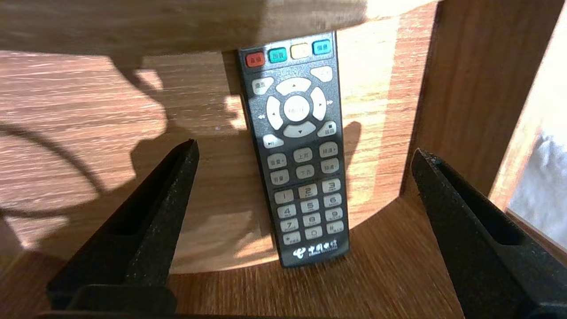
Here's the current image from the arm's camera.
For the remote, the width is 0.048 m.
